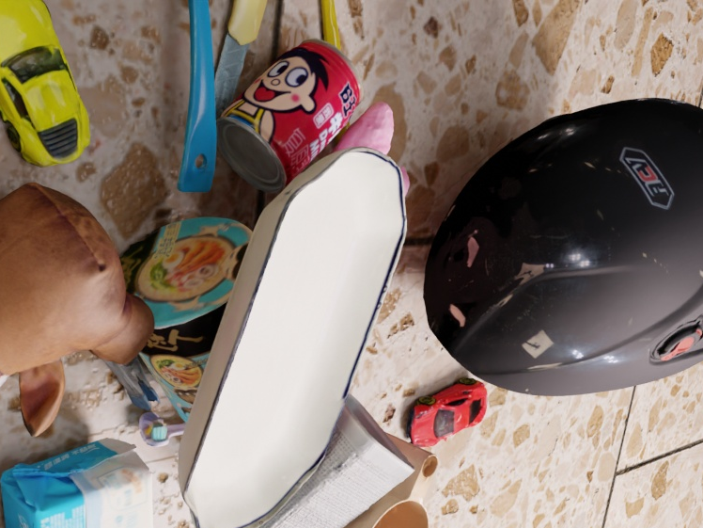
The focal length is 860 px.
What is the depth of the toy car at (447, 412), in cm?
86.0
